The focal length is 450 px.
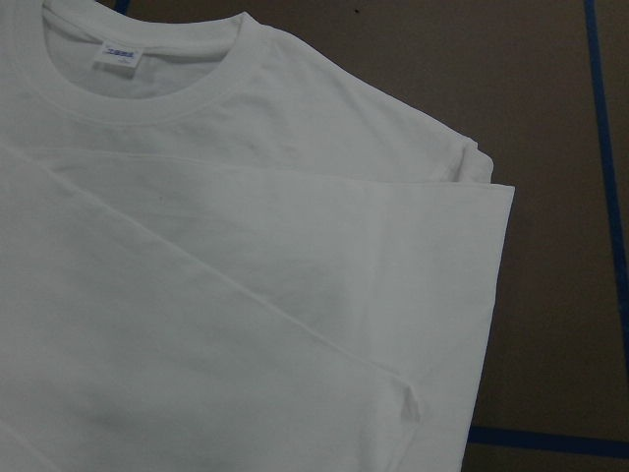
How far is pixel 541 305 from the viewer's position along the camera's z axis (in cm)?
31.3

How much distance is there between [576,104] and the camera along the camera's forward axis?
378 millimetres

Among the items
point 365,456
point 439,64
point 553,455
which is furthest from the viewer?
point 439,64

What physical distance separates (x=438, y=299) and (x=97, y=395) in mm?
213

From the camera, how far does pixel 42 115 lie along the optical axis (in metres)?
0.317

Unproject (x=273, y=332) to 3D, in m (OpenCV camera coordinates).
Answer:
(-0.026, 0.061, 0.284)

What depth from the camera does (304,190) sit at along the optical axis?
0.321 m

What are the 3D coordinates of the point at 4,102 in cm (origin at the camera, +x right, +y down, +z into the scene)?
(-21.8, -9.3, 31.8)

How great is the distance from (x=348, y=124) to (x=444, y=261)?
0.124 m

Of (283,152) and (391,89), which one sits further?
(391,89)

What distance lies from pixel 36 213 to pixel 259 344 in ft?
0.548

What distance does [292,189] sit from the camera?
12.60 inches

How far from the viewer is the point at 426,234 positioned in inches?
12.50

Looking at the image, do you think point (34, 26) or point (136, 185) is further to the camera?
point (34, 26)

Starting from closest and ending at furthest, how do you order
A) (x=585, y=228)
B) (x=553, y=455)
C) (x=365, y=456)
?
(x=365, y=456) < (x=553, y=455) < (x=585, y=228)

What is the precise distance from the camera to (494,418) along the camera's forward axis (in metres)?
0.284

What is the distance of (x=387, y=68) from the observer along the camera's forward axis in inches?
14.50

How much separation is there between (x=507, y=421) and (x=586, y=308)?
0.100m

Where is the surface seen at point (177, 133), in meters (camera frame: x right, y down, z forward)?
(-0.099, -0.072, 0.325)

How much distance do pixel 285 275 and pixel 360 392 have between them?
0.282ft

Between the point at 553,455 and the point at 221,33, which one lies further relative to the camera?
the point at 221,33

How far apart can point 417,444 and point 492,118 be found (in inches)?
9.89

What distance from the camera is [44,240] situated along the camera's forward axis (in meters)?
0.287
